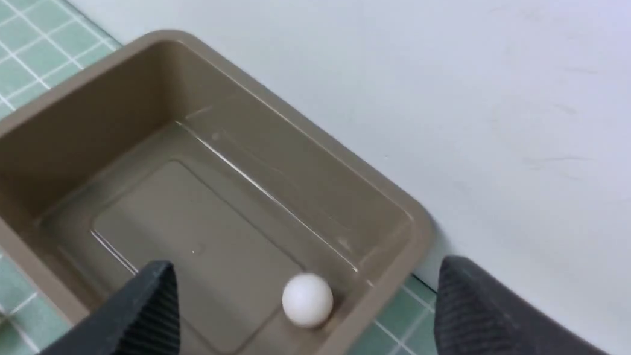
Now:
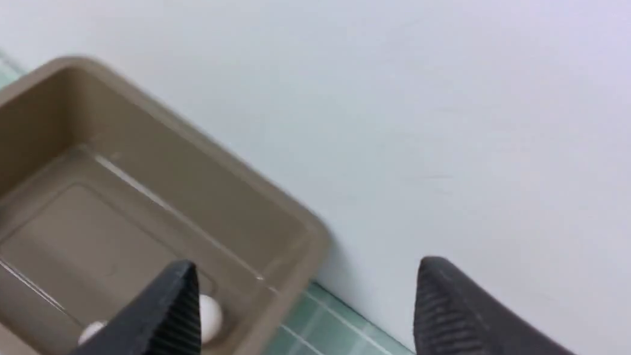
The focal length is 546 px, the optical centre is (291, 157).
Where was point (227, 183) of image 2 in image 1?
[321, 163]
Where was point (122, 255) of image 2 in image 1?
[211, 234]
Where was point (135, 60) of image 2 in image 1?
[230, 32]
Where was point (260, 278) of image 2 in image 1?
[355, 269]
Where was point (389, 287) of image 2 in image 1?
hidden
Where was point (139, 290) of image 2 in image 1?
[226, 272]
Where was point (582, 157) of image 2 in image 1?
out of view
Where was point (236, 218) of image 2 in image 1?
[330, 203]
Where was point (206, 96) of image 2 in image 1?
[299, 68]
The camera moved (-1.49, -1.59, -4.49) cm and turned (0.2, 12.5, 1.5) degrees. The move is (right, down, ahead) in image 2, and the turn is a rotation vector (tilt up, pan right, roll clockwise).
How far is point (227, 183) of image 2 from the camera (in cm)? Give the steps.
Same point in image 1: (321, 163)
Lens distortion: small
With the camera's turn undone = (321, 163) rotated by (-0.2, -12.5, -1.5) degrees = (201, 166)
Shift in x = 201 − 227 = -26 px
Pixels from centre = 201 − 291 = -90 px
Depth = (focal length × move right − pixels from centre × move ahead) / shift = (546 × (-1.49) − (-90) × (-4.49)) / (-26) = (-813.54 − 404.1) / (-26) = -1217.64 / (-26) = 46.8 cm
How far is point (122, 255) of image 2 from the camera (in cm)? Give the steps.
Same point in image 1: (211, 234)
Lens distortion: small
With the camera's turn undone = (211, 234) rotated by (-0.2, -12.5, -1.5) degrees = (85, 244)
Shift in x = 85 − 122 = -37 px
Pixels from centre = 85 − 291 = -206 px
Depth = (focal length × move right − pixels from centre × move ahead) / shift = (546 × (-1.49) − (-206) × (-4.49)) / (-37) = (-813.54 − 924.94) / (-37) = -1738.48 / (-37) = 47.0 cm
